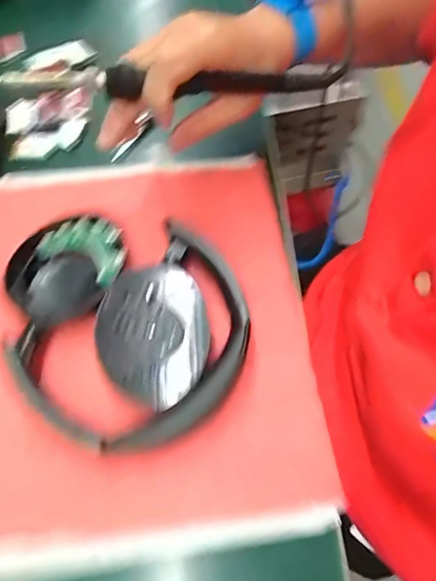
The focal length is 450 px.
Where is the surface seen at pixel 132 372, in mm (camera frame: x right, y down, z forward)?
(-52, 50, 274)

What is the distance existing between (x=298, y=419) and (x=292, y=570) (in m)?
0.092

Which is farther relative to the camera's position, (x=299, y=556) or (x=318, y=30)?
(x=318, y=30)

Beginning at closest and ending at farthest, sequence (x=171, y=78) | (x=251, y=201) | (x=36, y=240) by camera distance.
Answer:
(x=171, y=78), (x=36, y=240), (x=251, y=201)

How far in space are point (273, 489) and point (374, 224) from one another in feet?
0.617

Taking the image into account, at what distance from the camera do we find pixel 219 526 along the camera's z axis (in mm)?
265

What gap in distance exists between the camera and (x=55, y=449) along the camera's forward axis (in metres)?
0.269

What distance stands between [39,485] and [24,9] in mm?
482

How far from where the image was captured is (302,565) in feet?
0.911

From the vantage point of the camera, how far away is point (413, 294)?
0.261 meters

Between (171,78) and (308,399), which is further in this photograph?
(308,399)

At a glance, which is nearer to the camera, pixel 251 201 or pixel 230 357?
pixel 230 357

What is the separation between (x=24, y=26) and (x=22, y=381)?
1.348ft

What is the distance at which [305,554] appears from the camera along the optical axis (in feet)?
0.924

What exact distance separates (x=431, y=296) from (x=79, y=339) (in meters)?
0.216

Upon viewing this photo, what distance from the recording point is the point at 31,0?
0.485m

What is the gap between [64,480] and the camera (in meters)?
0.264

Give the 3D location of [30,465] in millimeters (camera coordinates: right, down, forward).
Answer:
(-111, 103, 265)

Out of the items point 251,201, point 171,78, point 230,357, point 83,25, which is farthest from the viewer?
point 83,25

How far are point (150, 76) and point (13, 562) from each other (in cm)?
28.3

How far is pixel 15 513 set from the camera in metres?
0.256

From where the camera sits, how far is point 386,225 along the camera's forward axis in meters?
0.297

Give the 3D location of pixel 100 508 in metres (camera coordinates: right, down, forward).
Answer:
(-0.068, 0.126, 0.260)
